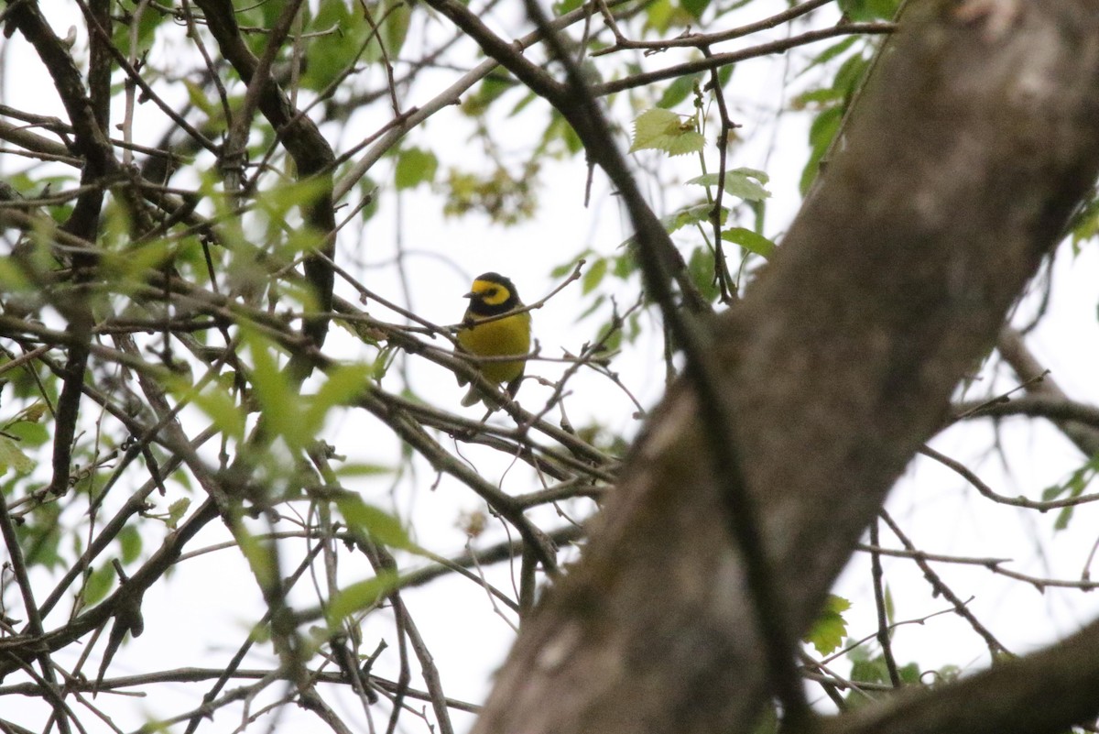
[INFO] the small bird grasp width: 6 centimeters
[INFO] the small bird z-depth: 135 centimeters
